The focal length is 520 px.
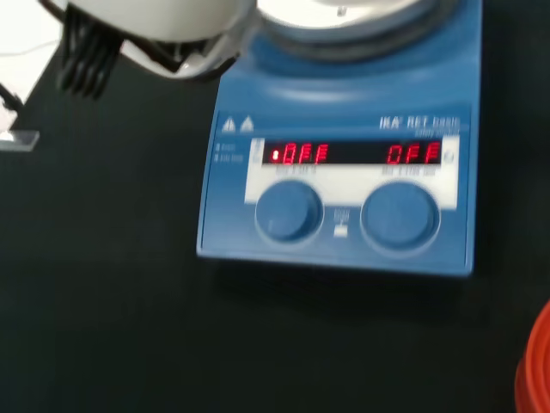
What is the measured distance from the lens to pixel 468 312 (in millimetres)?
280

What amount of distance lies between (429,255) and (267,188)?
0.097 m

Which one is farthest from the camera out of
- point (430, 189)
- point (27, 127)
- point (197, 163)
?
point (27, 127)

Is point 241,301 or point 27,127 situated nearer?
point 241,301

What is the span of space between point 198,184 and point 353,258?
14.5 cm

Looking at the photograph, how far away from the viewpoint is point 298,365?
0.288 m

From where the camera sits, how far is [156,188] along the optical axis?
0.381 m

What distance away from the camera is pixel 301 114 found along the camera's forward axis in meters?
0.313

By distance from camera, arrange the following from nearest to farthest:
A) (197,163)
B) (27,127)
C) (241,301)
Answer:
(241,301) → (197,163) → (27,127)

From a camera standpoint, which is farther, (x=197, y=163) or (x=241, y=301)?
(x=197, y=163)

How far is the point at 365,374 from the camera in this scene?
27.7cm

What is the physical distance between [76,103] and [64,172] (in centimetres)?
7.5

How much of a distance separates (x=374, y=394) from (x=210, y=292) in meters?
0.115

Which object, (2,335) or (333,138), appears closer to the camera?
(333,138)

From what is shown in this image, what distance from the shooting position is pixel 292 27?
30.8 centimetres

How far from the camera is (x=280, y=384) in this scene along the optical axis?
0.936 ft

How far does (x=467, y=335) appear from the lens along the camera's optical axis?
0.274 metres

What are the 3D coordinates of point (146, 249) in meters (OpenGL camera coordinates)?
(-0.088, -0.029, -0.355)

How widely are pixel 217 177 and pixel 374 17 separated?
0.127 metres

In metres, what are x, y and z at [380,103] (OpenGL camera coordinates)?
(0.059, 0.059, -0.301)

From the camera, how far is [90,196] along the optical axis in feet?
1.289

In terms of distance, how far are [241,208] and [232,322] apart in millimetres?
68

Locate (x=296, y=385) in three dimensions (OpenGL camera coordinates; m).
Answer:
(0.010, -0.096, -0.283)
